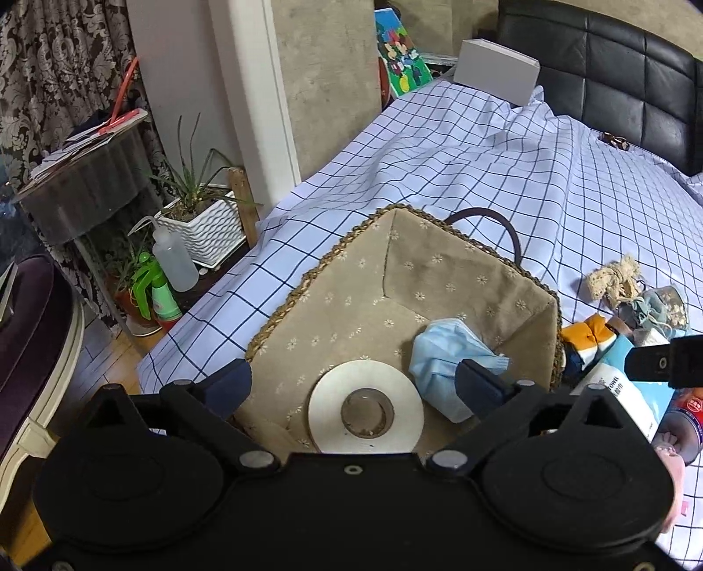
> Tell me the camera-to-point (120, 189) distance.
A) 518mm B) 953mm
A) 518mm
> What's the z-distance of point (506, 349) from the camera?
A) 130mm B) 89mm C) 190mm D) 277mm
D) 277mm
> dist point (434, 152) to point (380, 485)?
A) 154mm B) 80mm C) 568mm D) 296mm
C) 568mm
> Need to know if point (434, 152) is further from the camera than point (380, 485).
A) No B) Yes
B) Yes
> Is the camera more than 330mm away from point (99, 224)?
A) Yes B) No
A) Yes
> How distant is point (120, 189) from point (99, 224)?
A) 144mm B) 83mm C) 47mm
B) 83mm
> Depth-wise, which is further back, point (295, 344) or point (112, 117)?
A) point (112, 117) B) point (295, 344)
A) point (112, 117)
